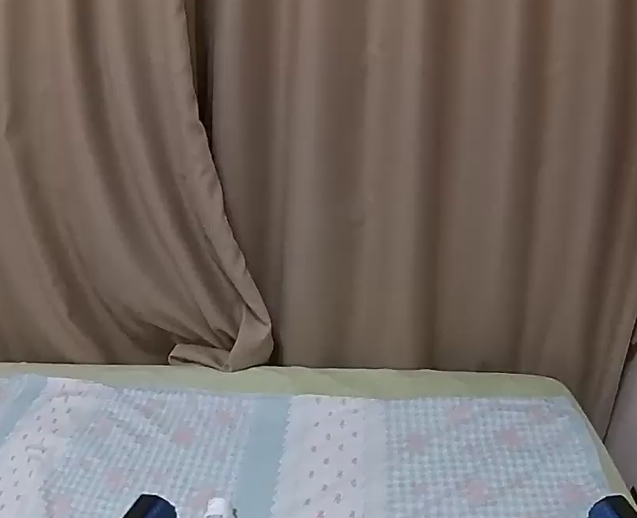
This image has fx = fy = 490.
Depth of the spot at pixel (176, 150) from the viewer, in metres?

0.854m

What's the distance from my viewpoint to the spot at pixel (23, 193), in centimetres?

92.5cm

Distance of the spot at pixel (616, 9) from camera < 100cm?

yes

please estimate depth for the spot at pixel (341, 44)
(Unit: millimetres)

822mm

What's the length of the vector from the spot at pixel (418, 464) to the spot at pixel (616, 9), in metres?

0.897m

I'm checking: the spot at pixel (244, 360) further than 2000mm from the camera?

no

